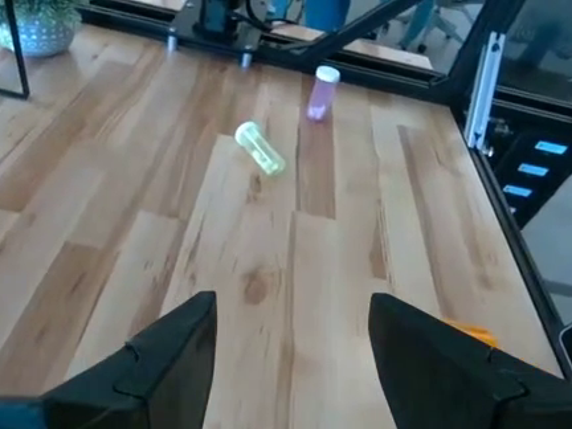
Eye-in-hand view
Is the pink bottle at (326,72) located left or right of the gripper in the camera view?
right
Is the yellow-green bottle at (252,141) currently to the right of your hand? Yes or no?
no
Should the gripper go down or up in the frame to narrow its gap to the pink bottle at (326,72)?
up
To drag the yellow-green bottle at (252,141) across to the pink bottle at (326,72), does it go up or down in the image?
up
